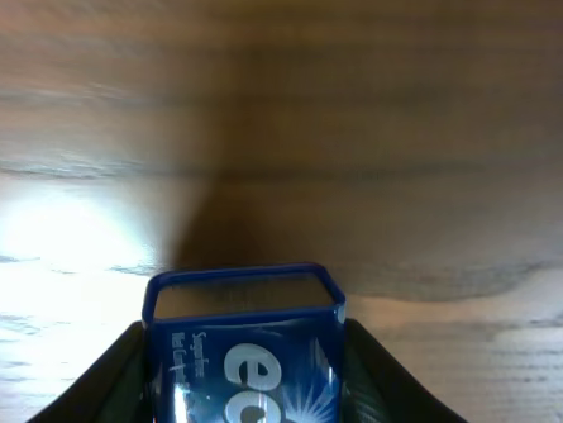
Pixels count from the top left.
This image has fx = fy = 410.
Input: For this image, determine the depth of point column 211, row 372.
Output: 78 mm
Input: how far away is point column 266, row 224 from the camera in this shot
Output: 102 mm
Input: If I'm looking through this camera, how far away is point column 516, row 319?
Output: 123 mm
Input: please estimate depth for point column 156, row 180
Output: 94 mm
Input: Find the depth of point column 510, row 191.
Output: 109 mm
